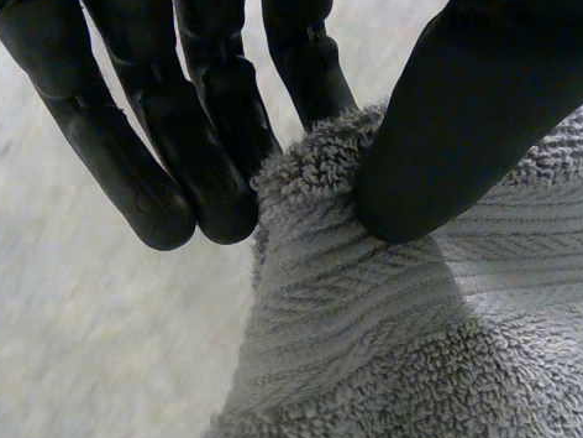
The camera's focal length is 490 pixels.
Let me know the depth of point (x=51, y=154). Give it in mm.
~527 millimeters
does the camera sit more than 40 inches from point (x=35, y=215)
nope
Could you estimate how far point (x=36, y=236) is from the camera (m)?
~0.511 meters
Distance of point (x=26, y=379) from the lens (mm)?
~490 millimeters
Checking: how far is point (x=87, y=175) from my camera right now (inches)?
~21.4 inches
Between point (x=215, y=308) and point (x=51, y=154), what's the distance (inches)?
~10.1 inches
